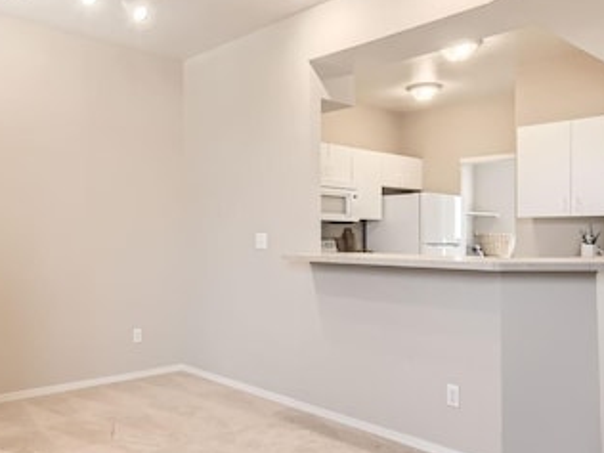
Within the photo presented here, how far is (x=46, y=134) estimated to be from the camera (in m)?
4.19

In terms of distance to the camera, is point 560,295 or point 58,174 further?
point 58,174

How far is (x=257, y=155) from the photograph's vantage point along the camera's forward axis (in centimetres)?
438

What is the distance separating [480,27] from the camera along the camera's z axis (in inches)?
131

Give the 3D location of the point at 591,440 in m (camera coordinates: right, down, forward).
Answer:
(1.39, 1.04, 2.96)

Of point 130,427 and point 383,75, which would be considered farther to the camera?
point 383,75

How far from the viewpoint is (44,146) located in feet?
13.7

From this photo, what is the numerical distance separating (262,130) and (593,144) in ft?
8.21

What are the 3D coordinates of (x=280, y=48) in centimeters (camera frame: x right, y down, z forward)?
(-17, -129, 422)

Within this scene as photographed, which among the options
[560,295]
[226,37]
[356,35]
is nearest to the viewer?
[560,295]

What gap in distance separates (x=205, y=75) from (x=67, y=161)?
136 centimetres

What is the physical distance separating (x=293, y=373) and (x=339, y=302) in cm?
68

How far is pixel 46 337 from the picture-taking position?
13.6 feet

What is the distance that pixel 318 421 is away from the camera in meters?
3.74

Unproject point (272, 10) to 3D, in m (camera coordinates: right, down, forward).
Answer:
(-0.22, -1.49, 4.00)

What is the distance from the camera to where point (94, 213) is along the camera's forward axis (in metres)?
4.48

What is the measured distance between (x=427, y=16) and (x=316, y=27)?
0.91 m

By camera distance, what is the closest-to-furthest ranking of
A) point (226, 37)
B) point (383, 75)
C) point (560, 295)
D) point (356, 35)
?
point (560, 295)
point (356, 35)
point (226, 37)
point (383, 75)

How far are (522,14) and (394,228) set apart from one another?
10.1 feet

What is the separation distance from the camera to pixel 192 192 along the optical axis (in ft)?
16.3

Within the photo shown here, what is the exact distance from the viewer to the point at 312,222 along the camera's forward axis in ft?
13.2

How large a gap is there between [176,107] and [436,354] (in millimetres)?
3072

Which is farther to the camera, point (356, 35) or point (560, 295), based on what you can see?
point (356, 35)
